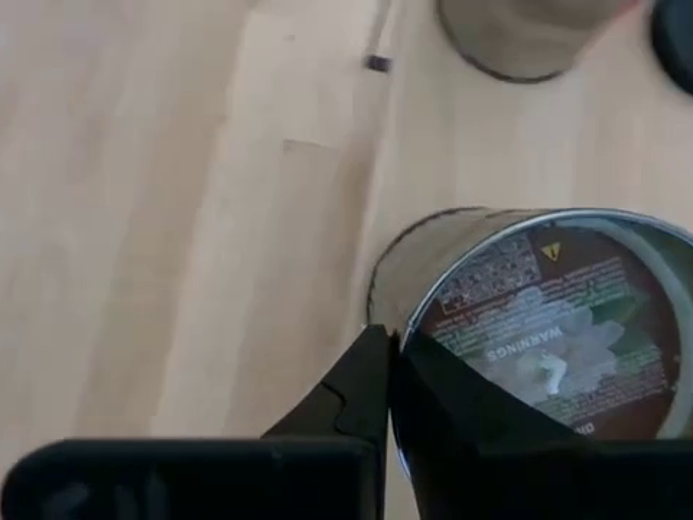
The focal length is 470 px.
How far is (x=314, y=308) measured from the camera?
0.790ft

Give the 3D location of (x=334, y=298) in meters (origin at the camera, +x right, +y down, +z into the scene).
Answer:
(-0.006, 0.020, 0.242)

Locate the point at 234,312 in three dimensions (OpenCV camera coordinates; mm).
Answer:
(-57, 27, 237)

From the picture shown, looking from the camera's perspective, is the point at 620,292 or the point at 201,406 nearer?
the point at 620,292

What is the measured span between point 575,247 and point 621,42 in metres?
0.251

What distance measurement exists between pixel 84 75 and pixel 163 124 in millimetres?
51

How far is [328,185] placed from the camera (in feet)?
0.828

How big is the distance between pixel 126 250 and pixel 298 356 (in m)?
0.103

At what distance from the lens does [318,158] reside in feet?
0.836

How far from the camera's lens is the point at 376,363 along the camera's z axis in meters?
0.082

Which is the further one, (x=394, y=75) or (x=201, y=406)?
(x=394, y=75)

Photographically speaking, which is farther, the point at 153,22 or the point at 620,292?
the point at 153,22

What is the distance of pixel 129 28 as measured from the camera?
25.7cm

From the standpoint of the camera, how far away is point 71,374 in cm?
22.3

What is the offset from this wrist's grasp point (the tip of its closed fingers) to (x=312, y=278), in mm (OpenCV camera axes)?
(-27, -10, 134)

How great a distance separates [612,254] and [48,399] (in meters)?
0.244

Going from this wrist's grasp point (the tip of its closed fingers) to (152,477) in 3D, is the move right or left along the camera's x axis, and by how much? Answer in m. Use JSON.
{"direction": "left", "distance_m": 0.024}

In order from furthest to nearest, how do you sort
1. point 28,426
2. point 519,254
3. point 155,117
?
point 155,117 > point 28,426 > point 519,254

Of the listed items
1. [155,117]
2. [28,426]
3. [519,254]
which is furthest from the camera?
[155,117]

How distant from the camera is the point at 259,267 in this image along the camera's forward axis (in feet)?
0.795

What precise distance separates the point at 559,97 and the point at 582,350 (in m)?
0.210

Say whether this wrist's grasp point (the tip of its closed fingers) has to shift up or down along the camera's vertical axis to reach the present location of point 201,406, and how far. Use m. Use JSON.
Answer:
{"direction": "down", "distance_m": 0.053}

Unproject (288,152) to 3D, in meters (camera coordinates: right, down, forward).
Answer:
(-0.032, -0.058, 0.254)

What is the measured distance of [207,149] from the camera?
0.820 feet

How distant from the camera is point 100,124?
24.6cm

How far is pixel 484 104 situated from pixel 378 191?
0.268 ft

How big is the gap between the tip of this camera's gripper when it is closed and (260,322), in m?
0.140
